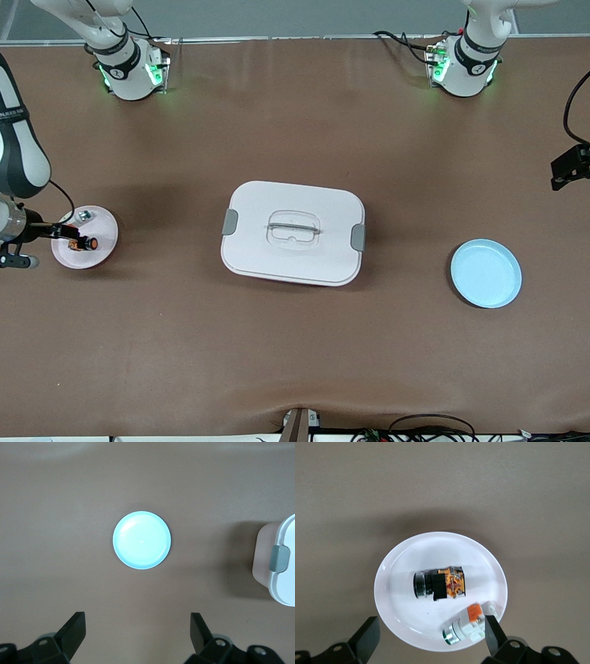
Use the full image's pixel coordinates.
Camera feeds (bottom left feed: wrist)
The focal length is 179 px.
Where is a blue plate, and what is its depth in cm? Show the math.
Pixel: (141, 540)
Edges: (112, 540), (171, 540)
Size in the image = 171 - 112 = 59 px
Actual size ≈ 19.0 cm
Depth = focal length · actual size / size in the image = 179 · 19.0 / 59 = 57.6 cm
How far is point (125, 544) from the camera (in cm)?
58.7
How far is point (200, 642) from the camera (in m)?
0.12
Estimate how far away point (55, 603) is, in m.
0.63
